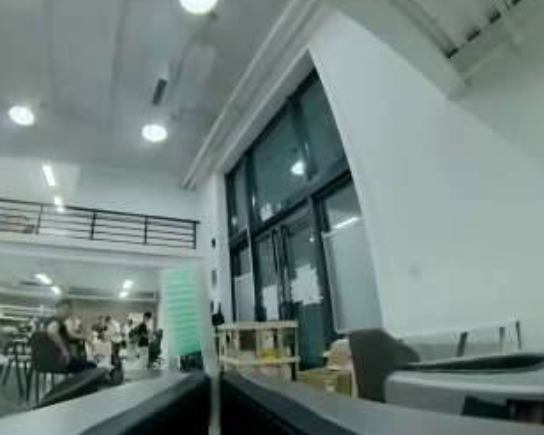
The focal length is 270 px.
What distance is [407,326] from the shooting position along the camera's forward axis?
6.665 ft

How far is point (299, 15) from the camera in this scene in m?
3.25

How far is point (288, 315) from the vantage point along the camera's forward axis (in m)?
3.71

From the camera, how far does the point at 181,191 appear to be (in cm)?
645.5

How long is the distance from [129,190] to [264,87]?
12.544 feet

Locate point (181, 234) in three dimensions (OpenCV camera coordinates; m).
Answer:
(-2.118, 0.381, 5.974)

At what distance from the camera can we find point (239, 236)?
205.22 inches

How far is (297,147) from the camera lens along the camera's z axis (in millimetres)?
4141

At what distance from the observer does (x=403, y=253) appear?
2196 millimetres

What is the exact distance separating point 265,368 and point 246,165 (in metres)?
4.11

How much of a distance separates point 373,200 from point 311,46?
7.993ft

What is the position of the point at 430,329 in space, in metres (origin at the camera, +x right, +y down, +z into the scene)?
(1.247, 0.825, 1.881)

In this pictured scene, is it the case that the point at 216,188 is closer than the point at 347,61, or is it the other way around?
the point at 347,61

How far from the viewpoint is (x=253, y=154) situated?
5.42 metres

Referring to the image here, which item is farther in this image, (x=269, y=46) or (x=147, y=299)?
(x=147, y=299)

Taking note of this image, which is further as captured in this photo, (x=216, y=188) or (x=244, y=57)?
(x=216, y=188)

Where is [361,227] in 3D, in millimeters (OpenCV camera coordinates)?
(1010, 101, 3038)

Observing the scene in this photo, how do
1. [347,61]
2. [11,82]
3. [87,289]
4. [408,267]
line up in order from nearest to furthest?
[408,267] < [347,61] < [11,82] < [87,289]

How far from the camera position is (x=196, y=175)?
20.293 feet

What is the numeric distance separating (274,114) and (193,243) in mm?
3419

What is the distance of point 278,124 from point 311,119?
0.89 meters

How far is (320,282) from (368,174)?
1.43m

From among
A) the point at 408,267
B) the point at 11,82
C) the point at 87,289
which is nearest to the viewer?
the point at 408,267
